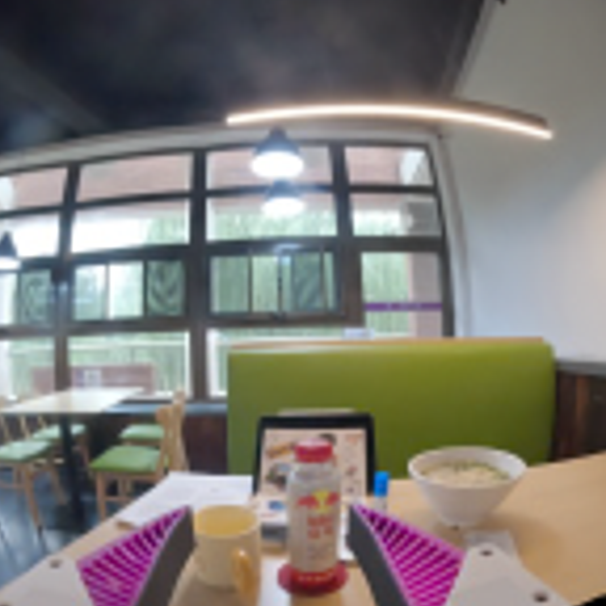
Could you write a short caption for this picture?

A drink, a mug and a bowl of food sit on a table in a casual eatery with big windows.

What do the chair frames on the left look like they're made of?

Light-colored wood.

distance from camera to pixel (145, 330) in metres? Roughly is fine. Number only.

3.0

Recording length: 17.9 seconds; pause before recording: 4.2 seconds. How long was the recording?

The recording was 17.9 seconds long.

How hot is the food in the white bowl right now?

Can't tell from a photo.

